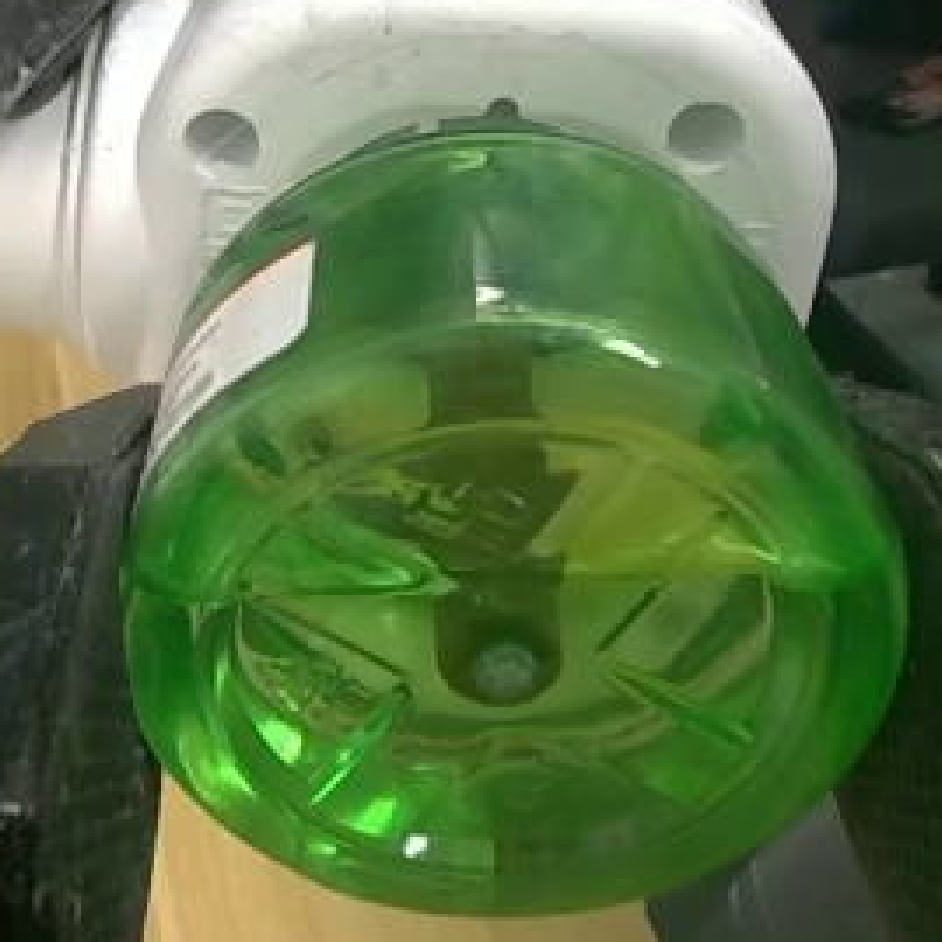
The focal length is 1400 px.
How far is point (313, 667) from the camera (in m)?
0.075
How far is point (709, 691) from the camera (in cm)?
7.4
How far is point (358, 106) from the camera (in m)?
0.093
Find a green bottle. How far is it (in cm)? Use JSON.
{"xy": [516, 597], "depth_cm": 7.2}
